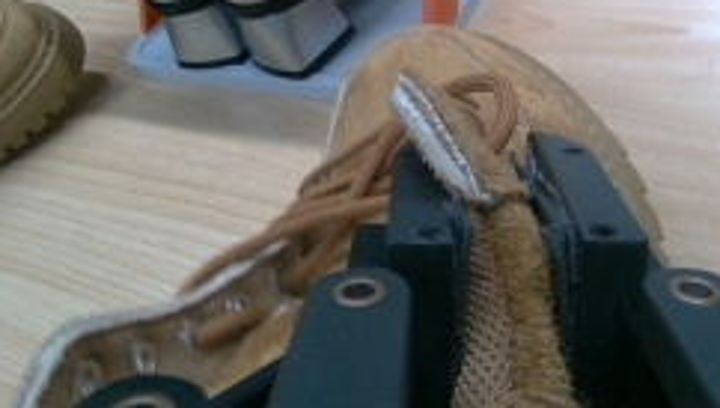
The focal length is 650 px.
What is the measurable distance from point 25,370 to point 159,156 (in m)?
0.133

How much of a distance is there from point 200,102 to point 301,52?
3.41 inches

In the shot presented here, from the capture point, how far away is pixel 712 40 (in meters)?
0.301

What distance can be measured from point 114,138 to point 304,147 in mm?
143

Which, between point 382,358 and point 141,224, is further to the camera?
point 141,224

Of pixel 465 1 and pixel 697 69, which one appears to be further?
pixel 465 1

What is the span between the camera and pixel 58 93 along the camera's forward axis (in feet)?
1.509

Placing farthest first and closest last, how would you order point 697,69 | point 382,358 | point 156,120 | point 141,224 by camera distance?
point 156,120 → point 141,224 → point 697,69 → point 382,358

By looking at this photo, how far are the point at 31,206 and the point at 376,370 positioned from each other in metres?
0.403

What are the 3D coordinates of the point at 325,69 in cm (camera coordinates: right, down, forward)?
(-1.9, -7.9, 37.9)

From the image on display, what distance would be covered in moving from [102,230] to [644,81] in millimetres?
299

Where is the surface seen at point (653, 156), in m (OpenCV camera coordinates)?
(0.131, -0.021, 0.275)

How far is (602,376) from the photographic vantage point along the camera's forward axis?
3.11 inches

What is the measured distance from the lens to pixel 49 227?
0.395 m

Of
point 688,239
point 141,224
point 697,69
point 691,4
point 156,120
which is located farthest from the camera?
point 156,120

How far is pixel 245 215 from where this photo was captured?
0.343 metres

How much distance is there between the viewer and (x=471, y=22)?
37.6 centimetres

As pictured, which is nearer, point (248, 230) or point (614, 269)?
point (614, 269)

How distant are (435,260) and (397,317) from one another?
11mm

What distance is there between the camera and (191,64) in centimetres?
42.1

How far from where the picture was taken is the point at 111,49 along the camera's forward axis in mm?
504

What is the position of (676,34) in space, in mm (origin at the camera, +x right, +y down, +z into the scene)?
(164, -87, 312)

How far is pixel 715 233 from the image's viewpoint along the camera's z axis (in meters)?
0.242
